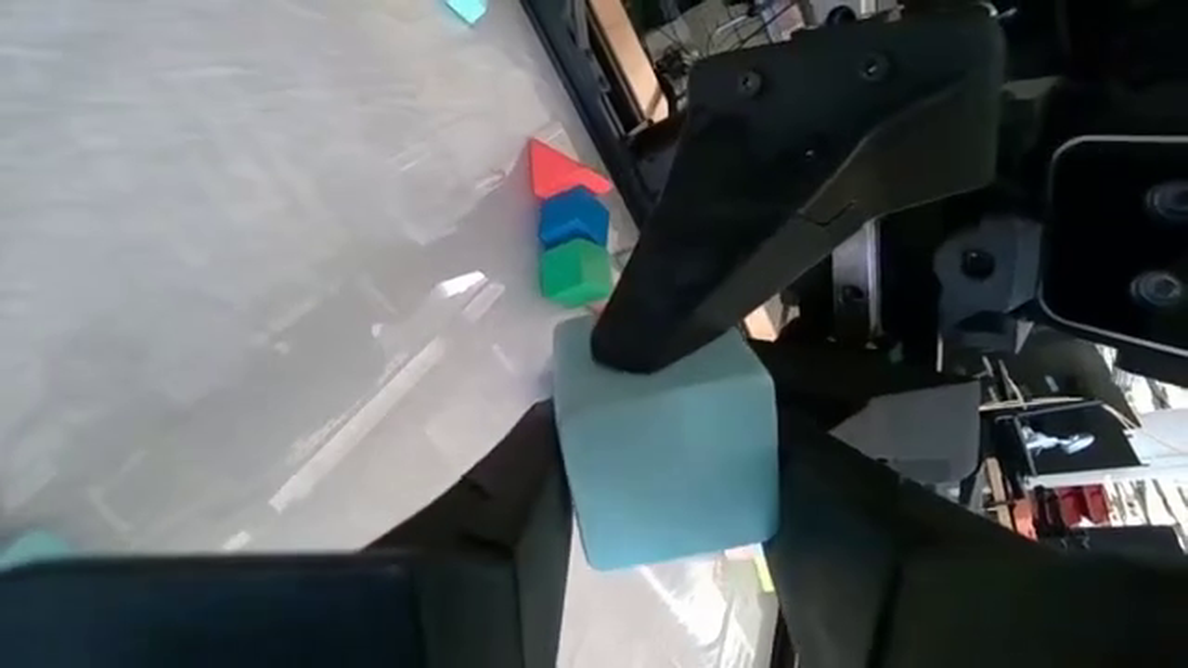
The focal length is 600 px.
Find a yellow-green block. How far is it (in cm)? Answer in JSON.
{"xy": [576, 262], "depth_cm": 33.3}
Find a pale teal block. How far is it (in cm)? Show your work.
Location: (665, 433)
Edges: (561, 446), (776, 428)
Size in the image = √((776 - 561)² + (446 - 428)²) = 216 px
True size ≈ 3.0 cm
Distance from the camera = focal length × true size / size in the image = 600 × 3.0 / 216 = 8.3 cm
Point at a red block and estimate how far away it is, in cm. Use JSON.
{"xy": [559, 173], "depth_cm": 36.2}
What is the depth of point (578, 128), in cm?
42.8
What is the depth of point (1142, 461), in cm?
282.9
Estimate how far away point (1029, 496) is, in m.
2.969
